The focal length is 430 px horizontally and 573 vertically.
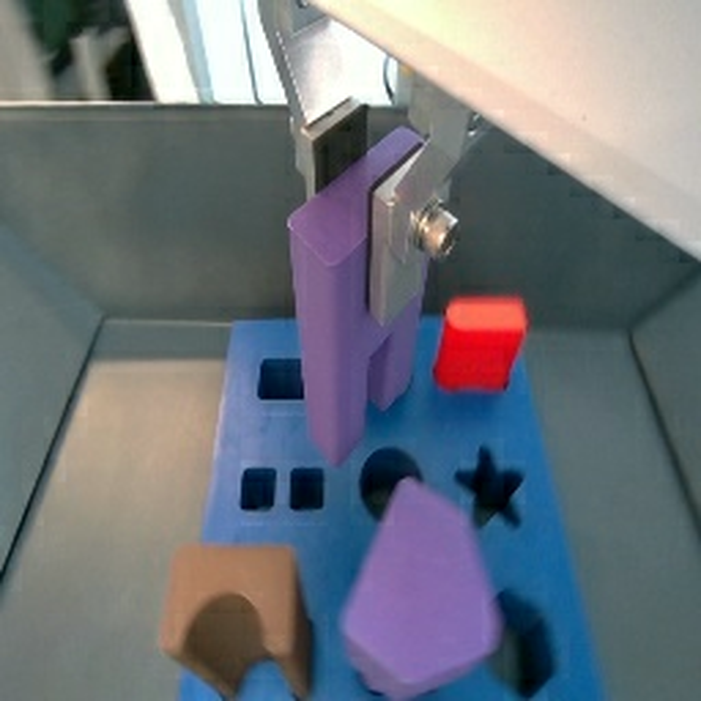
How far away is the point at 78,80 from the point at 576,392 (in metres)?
1.452

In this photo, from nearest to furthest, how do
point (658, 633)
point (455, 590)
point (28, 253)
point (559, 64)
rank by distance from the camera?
point (559, 64), point (455, 590), point (658, 633), point (28, 253)

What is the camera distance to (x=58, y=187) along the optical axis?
35.4 centimetres

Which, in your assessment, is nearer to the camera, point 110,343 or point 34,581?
point 34,581

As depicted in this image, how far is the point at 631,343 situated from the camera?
1.307 feet

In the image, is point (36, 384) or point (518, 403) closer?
point (518, 403)

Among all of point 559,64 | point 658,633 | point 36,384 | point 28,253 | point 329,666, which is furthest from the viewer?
point 28,253

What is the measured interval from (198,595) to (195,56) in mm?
327

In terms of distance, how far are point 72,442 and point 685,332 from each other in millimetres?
521

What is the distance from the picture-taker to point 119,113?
0.325 metres

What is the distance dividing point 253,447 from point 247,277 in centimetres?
14.1

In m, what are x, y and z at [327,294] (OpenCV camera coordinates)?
(-0.005, -0.013, 0.135)

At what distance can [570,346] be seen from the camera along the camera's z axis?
1.307 feet

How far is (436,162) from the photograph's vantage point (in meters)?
0.107

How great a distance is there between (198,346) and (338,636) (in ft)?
0.793

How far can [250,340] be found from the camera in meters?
0.341

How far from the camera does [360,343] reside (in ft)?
0.530

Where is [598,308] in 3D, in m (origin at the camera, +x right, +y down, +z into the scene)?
(0.236, -0.029, 0.392)

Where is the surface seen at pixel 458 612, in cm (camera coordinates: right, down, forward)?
(4.2, 7.1, 15.3)

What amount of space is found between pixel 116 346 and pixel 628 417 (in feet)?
1.517

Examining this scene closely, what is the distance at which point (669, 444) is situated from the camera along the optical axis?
34.8cm

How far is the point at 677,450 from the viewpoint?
13.41 inches

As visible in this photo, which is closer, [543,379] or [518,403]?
[518,403]
